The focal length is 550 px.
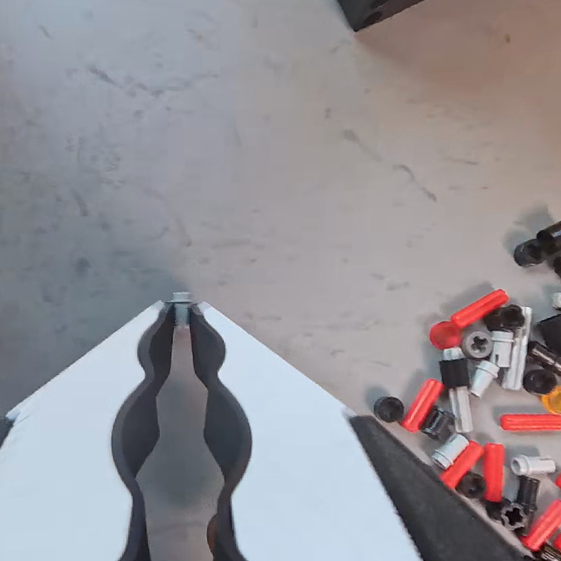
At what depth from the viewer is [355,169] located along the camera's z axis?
0.568 ft

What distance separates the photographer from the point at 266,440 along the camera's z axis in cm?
8.9

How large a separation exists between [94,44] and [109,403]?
118 mm

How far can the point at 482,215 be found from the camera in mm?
177

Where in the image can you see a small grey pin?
(181, 302)

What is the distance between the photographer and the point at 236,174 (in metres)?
0.167

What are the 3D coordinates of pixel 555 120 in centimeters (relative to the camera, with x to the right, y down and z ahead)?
(7.6, -4.4, 18.5)

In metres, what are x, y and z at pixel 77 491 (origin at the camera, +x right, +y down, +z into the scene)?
(-0.030, 0.030, 0.073)

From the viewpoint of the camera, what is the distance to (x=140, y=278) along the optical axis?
15.7 centimetres

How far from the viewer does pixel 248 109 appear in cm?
17.1

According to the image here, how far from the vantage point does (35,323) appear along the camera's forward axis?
0.489 ft

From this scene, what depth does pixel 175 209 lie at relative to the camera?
16.2 centimetres
